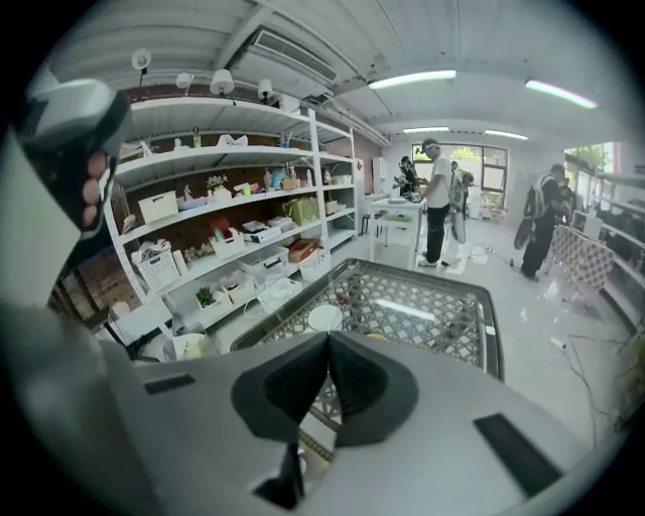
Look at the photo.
Could you tell me how far apart point (216, 238) and the cup at (325, 317) really are (centimetres)? No need to be exact.
Roughly 127 cm in a straight line.
Camera-to-cup at (325, 317) range (centimetres)? No need to be exact.
Its depth is about 31 cm.
Which is closer to the camera if you compare point (247, 166) and point (447, 346)?
Point (447, 346), I think.
Which is further off, point (356, 187) or point (330, 317)?
Looks like point (356, 187).
Check the photo: how much farther is point (357, 128) than point (449, 196) (centimetres)? No need to be exact.
Roughly 175 cm farther from the camera.
What distance is point (216, 238) from the camera at (centimetres)? No need to be exact.
I'd say 112 cm.
Give an estimate of the distance between point (356, 187) and point (247, 166). I need it in centimetres. No need to be exact.
My estimate is 175 cm.
